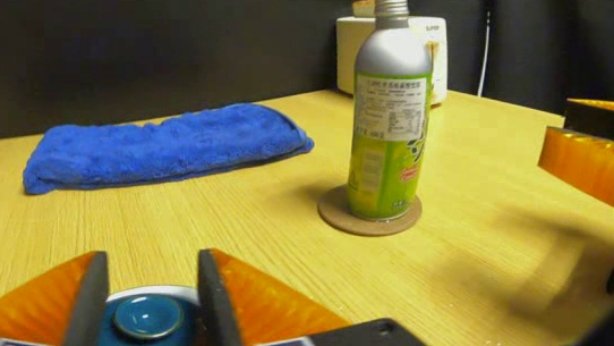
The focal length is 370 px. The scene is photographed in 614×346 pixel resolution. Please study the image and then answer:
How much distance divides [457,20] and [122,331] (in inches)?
35.00

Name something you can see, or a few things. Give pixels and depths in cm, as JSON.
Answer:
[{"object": "round dark-teal ceramic teacup lid", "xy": [148, 317], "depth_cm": 11.2}]

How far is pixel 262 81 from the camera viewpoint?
0.617 metres

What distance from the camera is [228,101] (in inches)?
23.65

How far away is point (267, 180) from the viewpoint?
0.389 metres

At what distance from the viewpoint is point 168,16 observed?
450mm

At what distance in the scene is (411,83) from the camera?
243 millimetres

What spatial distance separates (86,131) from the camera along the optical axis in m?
0.451

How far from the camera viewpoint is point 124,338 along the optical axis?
0.337ft

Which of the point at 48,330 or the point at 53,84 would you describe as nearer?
the point at 48,330

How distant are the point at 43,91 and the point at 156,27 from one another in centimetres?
20.4

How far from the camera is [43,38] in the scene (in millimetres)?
357

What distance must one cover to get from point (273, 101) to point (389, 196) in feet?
1.366

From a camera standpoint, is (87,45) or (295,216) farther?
(87,45)

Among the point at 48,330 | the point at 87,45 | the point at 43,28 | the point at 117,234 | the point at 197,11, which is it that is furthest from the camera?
the point at 197,11

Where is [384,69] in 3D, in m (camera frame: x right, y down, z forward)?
(0.057, -0.074, 0.240)

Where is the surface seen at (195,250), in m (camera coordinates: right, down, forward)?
(-0.083, 0.071, 0.275)

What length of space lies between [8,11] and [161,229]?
1.262ft
